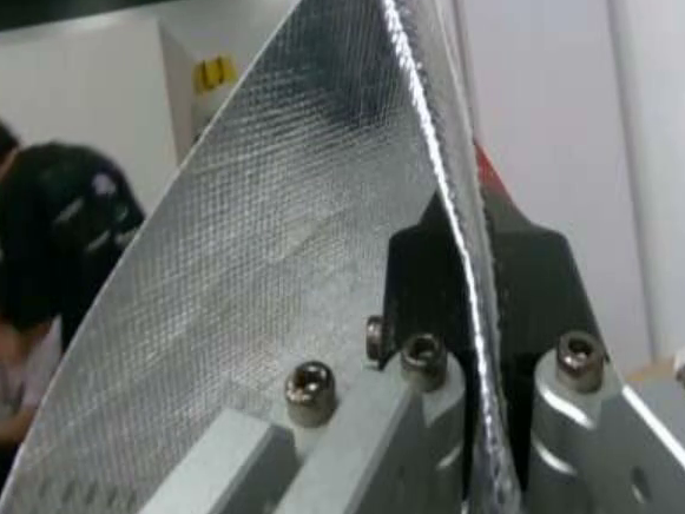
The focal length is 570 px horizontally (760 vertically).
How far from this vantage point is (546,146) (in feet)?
4.37

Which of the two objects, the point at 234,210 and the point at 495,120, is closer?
the point at 234,210

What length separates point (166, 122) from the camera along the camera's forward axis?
9.832ft

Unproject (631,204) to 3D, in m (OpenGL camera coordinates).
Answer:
(0.740, 0.097, -1.374)

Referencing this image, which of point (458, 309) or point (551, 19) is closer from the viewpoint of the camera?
point (458, 309)

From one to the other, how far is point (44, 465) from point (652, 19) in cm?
137.5

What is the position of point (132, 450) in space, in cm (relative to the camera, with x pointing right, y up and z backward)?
(-6.0, -4.2, -18.0)

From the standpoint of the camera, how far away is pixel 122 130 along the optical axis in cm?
297.6

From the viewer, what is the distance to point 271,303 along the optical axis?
17.8 centimetres

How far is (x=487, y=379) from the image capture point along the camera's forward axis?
0.10 meters

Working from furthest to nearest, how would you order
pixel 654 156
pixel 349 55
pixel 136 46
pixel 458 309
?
pixel 136 46 → pixel 654 156 → pixel 349 55 → pixel 458 309

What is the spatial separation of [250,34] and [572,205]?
12.818 feet

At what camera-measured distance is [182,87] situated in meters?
3.28

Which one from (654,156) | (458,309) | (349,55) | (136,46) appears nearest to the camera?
(458,309)

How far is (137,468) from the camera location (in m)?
0.18

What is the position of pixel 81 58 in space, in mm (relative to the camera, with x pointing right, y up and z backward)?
(-1283, 747, -2970)

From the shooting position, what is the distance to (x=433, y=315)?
106 mm

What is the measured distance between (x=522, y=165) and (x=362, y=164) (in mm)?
1250

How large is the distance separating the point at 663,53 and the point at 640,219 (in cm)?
34.8

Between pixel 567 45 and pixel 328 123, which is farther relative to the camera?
pixel 567 45

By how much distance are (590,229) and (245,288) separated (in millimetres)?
1358

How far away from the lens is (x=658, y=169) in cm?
128.6

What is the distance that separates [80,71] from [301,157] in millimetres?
3149
